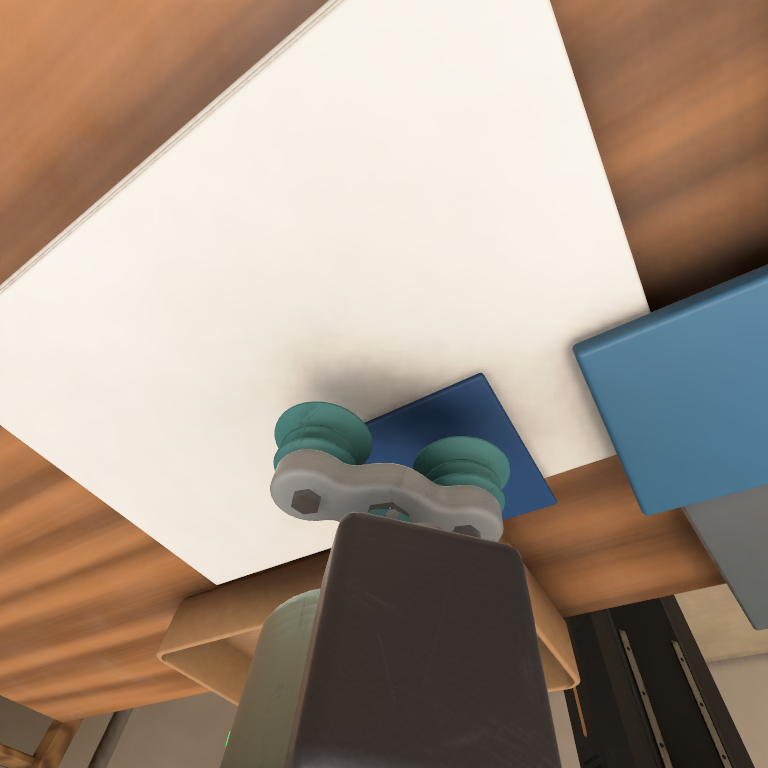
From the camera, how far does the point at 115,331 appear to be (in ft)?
0.558

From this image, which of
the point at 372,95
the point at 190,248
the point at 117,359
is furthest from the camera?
the point at 117,359

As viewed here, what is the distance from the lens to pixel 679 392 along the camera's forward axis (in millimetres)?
155

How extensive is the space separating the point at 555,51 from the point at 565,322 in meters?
0.077

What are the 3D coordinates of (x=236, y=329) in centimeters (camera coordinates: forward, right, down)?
(16.6, -5.4, -2.0)

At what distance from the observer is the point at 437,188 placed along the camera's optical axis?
5.22 inches

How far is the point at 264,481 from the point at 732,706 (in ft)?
7.676

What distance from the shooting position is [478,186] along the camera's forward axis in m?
0.131

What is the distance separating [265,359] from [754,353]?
16.6 centimetres

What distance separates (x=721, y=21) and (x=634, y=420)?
120 mm

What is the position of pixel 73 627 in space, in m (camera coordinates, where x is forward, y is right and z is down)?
(0.370, -0.255, 0.200)

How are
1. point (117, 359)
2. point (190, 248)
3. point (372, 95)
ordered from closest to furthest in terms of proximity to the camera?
1. point (372, 95)
2. point (190, 248)
3. point (117, 359)

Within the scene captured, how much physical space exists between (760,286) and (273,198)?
5.80 inches

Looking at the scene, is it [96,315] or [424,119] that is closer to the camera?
[424,119]

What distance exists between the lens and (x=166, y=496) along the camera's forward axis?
0.736 feet

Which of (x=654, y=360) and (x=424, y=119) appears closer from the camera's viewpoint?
(x=424, y=119)

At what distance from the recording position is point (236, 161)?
13.3 centimetres

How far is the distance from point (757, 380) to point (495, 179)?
11.0cm

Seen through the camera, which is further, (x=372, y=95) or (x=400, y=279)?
(x=400, y=279)

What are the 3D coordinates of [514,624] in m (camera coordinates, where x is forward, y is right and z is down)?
(0.065, 0.019, 0.034)

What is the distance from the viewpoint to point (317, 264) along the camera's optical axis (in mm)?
149

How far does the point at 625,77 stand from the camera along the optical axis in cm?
13.4

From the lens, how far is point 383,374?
0.172m
